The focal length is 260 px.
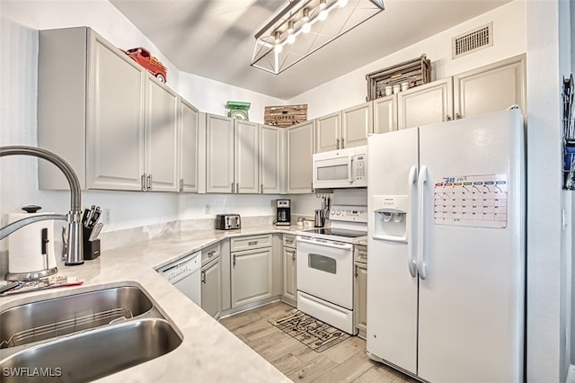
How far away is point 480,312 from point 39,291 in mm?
2234

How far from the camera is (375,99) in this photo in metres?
2.71

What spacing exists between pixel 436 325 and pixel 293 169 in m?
2.39

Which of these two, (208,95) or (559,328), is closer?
(559,328)

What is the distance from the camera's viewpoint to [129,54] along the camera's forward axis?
6.40 ft

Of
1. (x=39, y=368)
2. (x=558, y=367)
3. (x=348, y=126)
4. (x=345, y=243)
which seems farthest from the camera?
(x=348, y=126)

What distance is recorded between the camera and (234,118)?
3.31 meters

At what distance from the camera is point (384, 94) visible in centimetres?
266

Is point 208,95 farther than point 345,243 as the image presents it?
Yes

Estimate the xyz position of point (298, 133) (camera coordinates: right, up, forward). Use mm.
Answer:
(152, 784, 3539)

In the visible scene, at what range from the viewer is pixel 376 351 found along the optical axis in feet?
6.67

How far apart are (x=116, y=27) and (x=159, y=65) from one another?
386 mm

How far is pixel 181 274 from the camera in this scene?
77.4 inches

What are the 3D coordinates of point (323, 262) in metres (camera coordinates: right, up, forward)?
(0.37, -0.73, 2.69)

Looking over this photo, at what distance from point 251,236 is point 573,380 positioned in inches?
111

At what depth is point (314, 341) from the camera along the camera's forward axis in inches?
93.0

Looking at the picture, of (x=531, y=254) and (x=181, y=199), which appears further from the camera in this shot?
(x=181, y=199)

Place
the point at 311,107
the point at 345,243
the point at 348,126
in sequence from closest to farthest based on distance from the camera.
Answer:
the point at 345,243 < the point at 348,126 < the point at 311,107

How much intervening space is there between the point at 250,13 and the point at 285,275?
8.97 ft

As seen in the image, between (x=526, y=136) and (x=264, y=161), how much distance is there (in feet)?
8.66

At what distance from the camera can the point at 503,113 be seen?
4.95ft

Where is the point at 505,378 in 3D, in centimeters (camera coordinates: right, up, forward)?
(121, -104, 146)

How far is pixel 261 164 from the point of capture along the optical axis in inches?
139
